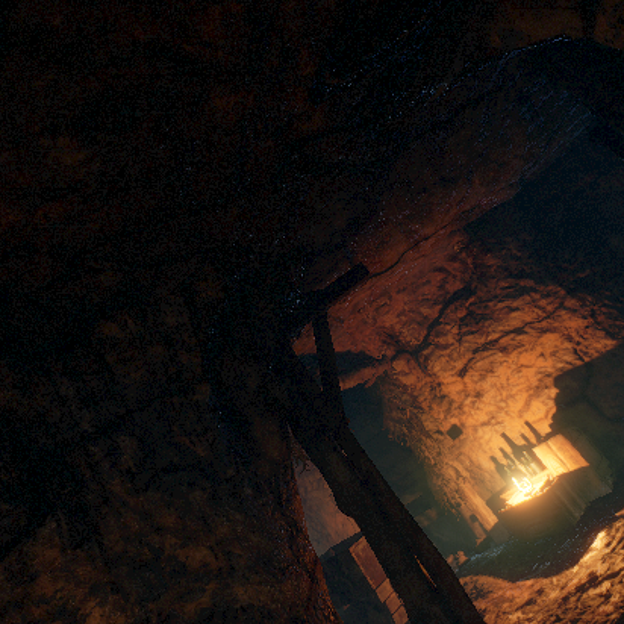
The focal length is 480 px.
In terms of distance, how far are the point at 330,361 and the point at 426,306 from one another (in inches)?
167

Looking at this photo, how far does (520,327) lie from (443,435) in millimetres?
2557

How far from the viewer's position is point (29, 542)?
332cm

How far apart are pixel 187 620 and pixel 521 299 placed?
7047mm

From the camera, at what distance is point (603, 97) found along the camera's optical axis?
14.7ft

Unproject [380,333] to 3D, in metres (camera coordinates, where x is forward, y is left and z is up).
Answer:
(9.62, -1.36, -0.45)

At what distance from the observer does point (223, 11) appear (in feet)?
8.19

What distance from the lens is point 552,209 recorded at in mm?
8296

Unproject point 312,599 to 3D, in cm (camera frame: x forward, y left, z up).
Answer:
(448, 0, -269)

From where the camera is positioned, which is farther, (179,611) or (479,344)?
(479,344)

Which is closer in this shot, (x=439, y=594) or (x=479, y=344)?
(x=439, y=594)

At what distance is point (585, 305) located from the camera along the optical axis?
792 centimetres

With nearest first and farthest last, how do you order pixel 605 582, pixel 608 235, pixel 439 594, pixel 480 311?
1. pixel 439 594
2. pixel 605 582
3. pixel 608 235
4. pixel 480 311

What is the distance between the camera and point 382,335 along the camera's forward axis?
9.64 metres

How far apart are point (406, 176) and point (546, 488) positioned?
17.8ft

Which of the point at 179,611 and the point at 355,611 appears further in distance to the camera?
the point at 355,611

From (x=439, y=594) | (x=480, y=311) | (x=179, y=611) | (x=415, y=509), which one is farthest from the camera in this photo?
(x=415, y=509)

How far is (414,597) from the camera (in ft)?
15.0

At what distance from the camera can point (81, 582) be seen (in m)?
3.38

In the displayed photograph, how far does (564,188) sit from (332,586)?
7.57 m

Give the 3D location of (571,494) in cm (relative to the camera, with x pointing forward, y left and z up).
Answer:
(748, -398, -281)

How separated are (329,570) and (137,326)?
574cm

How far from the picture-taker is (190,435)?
4528 millimetres
